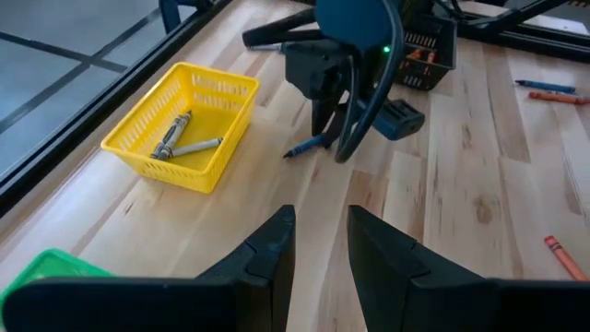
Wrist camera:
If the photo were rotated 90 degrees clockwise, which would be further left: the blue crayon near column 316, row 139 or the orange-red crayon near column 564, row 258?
The orange-red crayon
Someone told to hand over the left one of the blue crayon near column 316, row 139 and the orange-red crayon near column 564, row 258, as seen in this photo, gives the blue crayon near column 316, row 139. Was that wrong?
No
